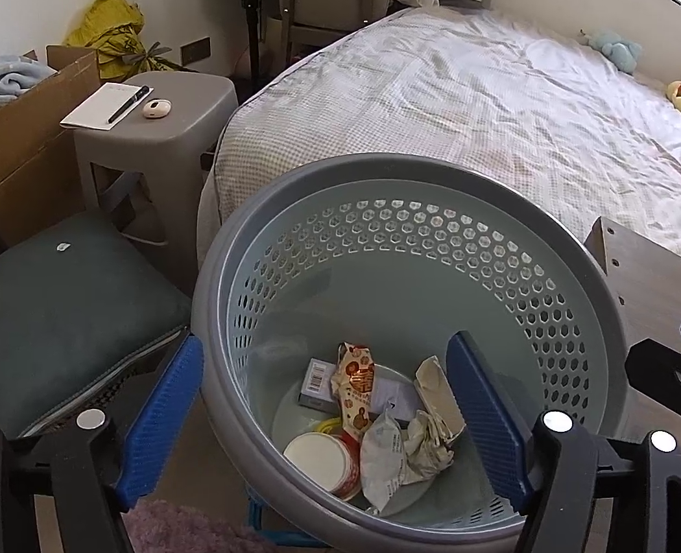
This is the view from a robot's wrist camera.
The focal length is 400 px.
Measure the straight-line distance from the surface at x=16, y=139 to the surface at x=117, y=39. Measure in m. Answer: 0.505 metres
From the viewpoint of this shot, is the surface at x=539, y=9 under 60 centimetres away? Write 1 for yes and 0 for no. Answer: 0
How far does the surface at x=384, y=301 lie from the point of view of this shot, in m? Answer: 0.382 metres
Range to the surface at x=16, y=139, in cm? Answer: 57.0 centimetres
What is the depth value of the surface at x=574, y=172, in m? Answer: 0.541 metres
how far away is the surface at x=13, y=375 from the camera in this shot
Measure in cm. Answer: 41.5 centimetres
